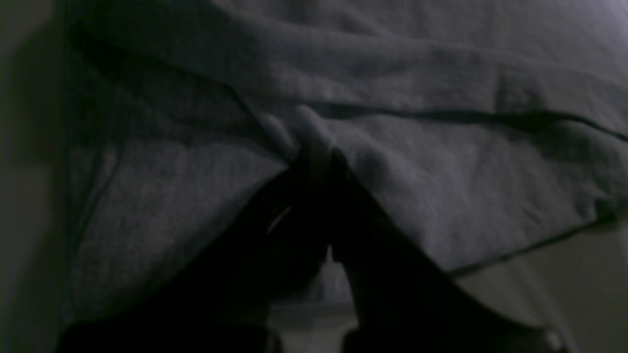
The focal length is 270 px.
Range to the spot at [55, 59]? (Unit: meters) 0.103 meters
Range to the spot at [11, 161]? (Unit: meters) 0.094 meters
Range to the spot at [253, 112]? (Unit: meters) 0.119 meters
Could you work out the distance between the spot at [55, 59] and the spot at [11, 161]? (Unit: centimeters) 4.3 centimeters
